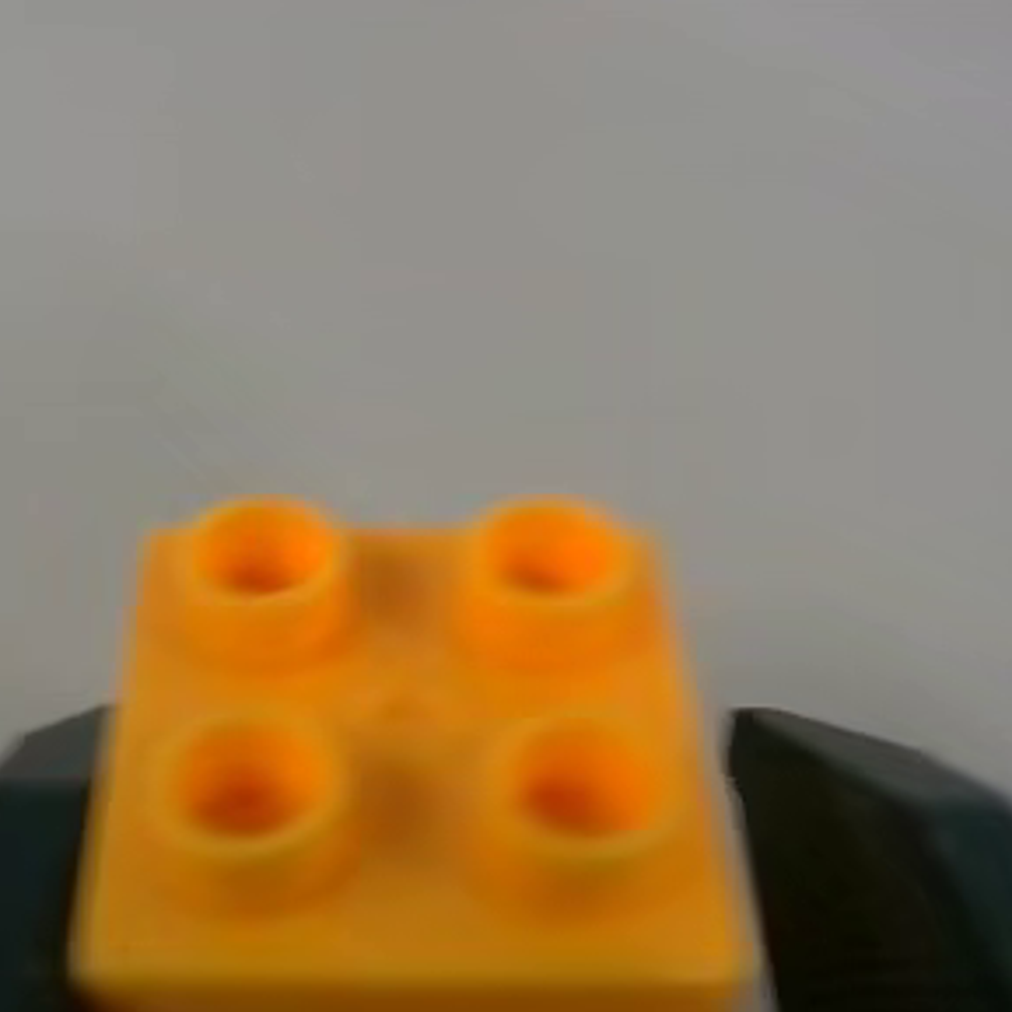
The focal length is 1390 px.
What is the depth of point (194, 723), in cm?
7.4
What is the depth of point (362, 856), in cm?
7.2
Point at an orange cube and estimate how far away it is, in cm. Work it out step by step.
Location: (411, 926)
Edge pixels: (82, 880), (737, 880)
Span in pixels = 737 - 82 = 655 px
Physical span: about 3.4 cm
Depth = focal length * physical span / span in pixels = 1390 * 3.4 / 655 = 7.2 cm
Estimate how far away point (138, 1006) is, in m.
0.069
